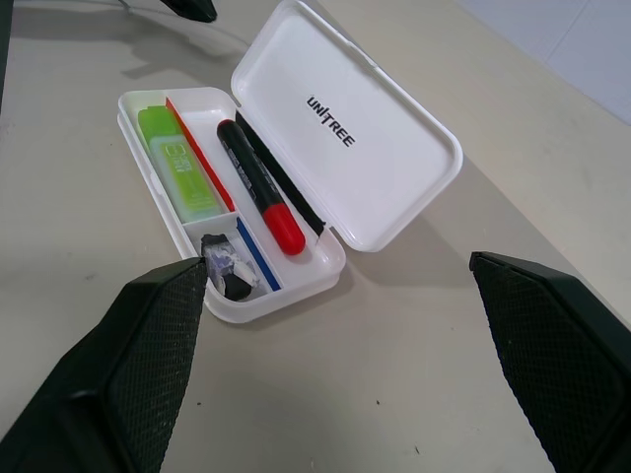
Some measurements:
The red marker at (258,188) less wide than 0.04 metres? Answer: yes
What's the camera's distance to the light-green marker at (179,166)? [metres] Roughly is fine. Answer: Its depth is about 0.27 metres.
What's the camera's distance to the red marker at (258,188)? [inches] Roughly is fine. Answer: Roughly 11 inches.
